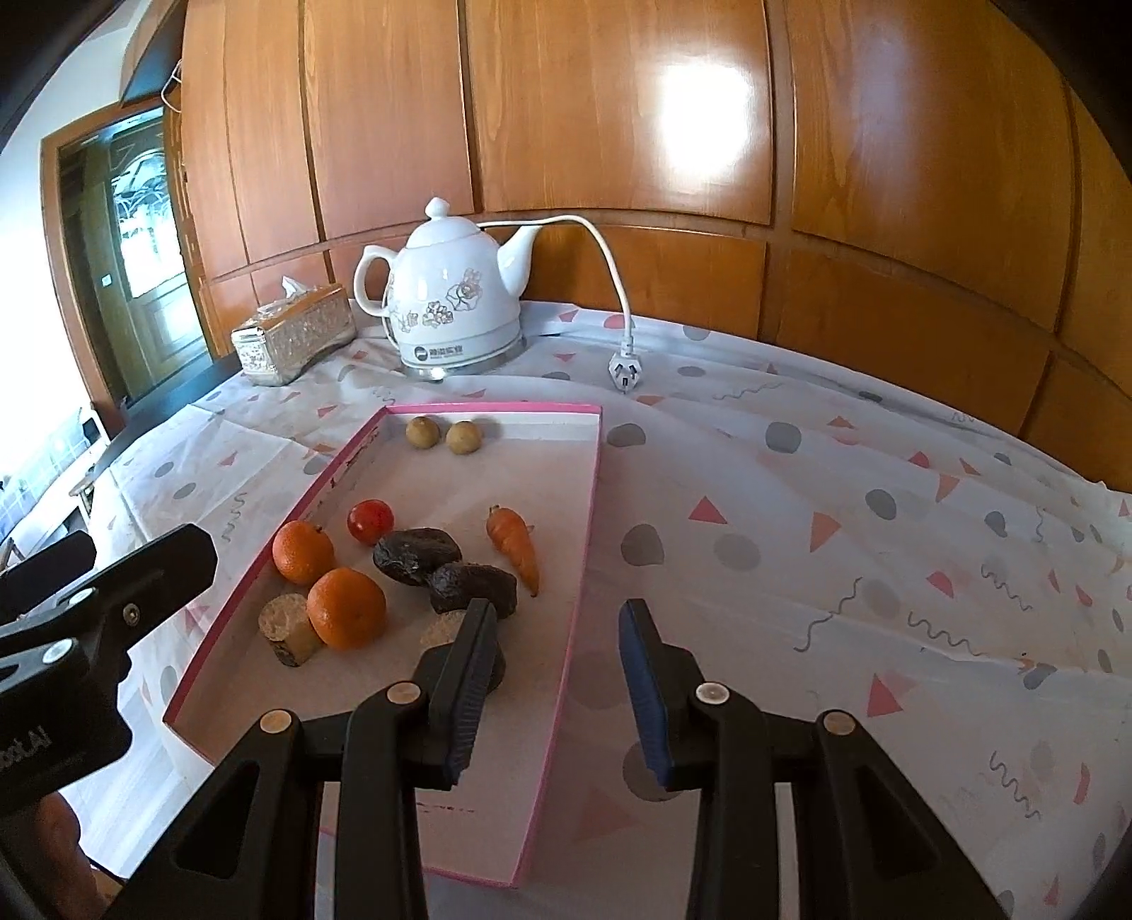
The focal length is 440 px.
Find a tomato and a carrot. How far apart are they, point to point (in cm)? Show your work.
Tomato: pixel (371, 522), depth ≈ 24.7 cm
Carrot: pixel (516, 547), depth ≈ 23.5 cm
Offset across the image ≈ 9.1 cm
Depth offset = 24.7 − 23.5 = 1.2 cm
Total distance = √(offset across the image² + depth offset²) = √(9.1² + 1.2²) = 9.2 cm
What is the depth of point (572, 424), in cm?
32.6
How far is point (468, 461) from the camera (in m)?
0.322
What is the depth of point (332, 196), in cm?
56.3
